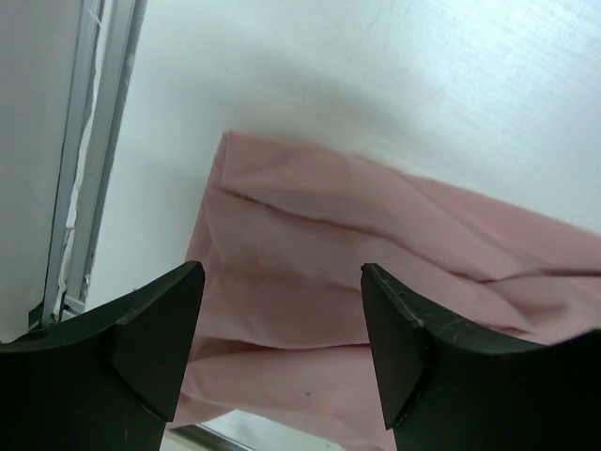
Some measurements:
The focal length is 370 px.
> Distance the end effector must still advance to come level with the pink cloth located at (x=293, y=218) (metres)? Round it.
The pink cloth located at (x=293, y=218) is 0.05 m ahead.
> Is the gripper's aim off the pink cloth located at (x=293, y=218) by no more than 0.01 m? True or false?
False
